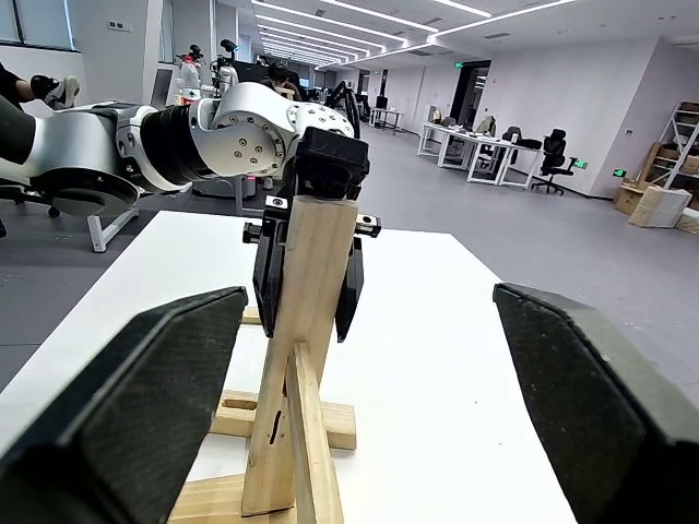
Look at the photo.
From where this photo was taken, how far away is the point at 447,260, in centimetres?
69.1 centimetres
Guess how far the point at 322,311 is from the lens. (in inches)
7.8 inches
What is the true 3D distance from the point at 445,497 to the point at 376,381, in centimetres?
13.2 centimetres
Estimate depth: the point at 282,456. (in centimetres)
22.0 centimetres
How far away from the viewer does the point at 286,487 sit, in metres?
0.229 metres
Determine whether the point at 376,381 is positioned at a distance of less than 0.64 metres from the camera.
yes
